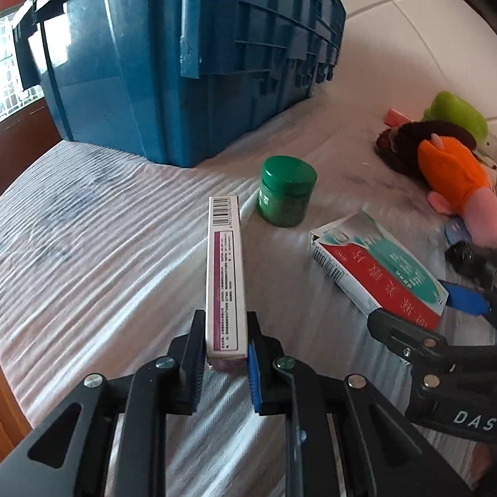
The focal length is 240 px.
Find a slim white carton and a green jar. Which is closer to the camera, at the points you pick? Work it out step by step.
Slim white carton: pixel (225, 275), depth ≈ 10.5 cm
Green jar: pixel (285, 191), depth ≈ 14.6 cm
Depths: 10.5 < 14.6
Closer: slim white carton
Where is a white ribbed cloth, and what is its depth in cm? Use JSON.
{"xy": [90, 237], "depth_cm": 16.0}
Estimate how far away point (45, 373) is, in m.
0.096
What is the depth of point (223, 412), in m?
0.094
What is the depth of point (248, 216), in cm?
17.5
